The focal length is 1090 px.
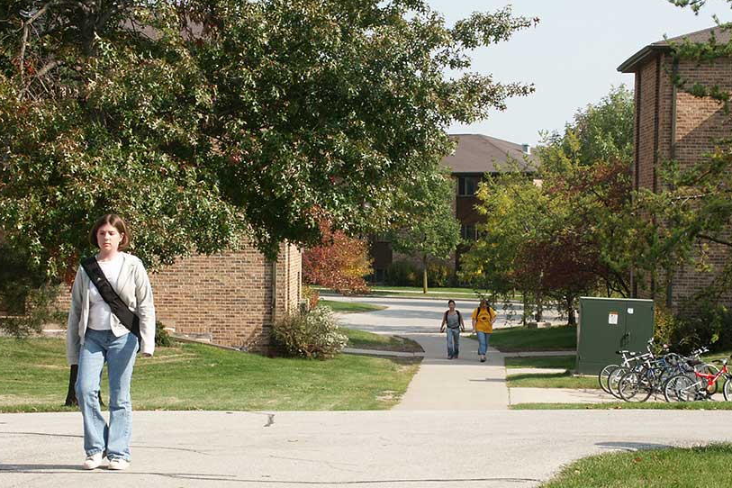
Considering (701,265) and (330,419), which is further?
(701,265)

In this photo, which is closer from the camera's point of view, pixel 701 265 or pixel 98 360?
pixel 98 360

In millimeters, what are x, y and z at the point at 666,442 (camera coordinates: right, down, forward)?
(3014, 1990, 10908)

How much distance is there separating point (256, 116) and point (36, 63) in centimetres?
338

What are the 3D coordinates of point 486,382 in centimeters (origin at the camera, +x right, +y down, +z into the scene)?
(251, 288, 2271)

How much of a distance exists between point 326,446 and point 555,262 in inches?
936

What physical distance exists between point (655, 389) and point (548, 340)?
16947 millimetres

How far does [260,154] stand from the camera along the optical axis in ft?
52.9

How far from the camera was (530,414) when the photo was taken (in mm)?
13645

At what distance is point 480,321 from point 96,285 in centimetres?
2172

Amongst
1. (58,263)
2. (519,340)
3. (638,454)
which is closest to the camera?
(638,454)

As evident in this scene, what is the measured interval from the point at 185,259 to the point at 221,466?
20595mm

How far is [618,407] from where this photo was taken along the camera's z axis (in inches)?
664

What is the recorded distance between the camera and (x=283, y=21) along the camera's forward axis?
16.7 metres

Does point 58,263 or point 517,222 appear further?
point 517,222

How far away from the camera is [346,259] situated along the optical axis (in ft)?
125

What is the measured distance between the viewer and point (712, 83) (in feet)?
93.9

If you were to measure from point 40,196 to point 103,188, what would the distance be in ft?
2.90

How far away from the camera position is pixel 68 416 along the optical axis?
11.9m

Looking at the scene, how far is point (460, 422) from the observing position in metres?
12.0

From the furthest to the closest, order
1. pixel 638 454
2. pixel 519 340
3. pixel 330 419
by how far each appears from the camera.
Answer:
pixel 519 340, pixel 330 419, pixel 638 454

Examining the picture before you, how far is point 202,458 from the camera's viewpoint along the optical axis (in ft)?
28.2

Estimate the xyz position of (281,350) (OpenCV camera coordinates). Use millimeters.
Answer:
(-2168, 2734, 28020)
